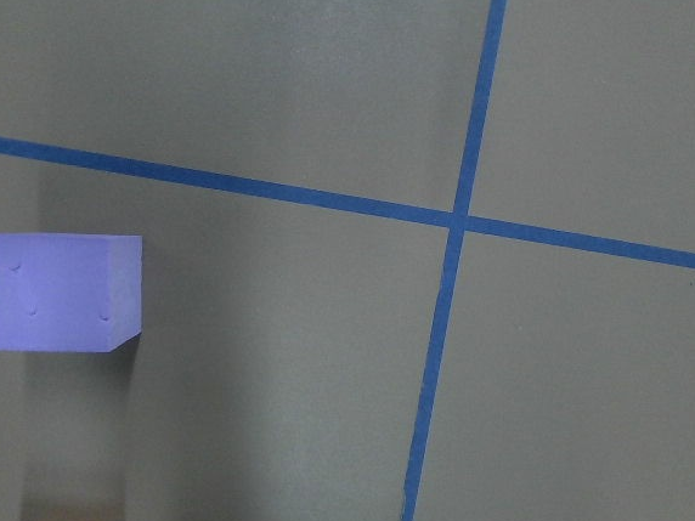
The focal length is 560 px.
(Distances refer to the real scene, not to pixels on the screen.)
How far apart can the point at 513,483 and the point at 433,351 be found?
11.1cm

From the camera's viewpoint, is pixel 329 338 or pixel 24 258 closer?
pixel 24 258

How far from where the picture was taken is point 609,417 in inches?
15.50

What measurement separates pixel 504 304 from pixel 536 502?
14.2 cm

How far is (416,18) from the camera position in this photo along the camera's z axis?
0.36 metres

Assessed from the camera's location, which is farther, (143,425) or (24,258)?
(143,425)

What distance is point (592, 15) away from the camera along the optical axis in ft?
1.23

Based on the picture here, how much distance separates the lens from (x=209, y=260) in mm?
361

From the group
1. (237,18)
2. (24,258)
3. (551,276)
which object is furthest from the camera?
(551,276)

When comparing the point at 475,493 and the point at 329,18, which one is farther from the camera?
the point at 475,493

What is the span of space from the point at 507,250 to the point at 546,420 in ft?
0.40

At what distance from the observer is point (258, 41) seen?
35.5 centimetres

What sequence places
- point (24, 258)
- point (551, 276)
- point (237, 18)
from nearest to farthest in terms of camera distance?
point (24, 258) < point (237, 18) < point (551, 276)

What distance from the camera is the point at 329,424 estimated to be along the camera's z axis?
375 millimetres

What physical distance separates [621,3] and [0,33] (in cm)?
39.8

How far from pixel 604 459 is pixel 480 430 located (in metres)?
0.09

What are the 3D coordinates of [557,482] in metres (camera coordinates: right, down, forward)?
(0.147, 0.156, 0.393)

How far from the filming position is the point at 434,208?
372 mm

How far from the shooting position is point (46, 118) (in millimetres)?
346

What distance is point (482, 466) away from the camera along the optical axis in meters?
0.39

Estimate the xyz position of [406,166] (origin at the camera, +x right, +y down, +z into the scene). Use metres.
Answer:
(0.039, -0.061, 0.369)

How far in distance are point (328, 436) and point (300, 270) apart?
0.11 meters

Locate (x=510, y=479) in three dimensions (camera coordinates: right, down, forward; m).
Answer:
(0.113, 0.152, 0.390)
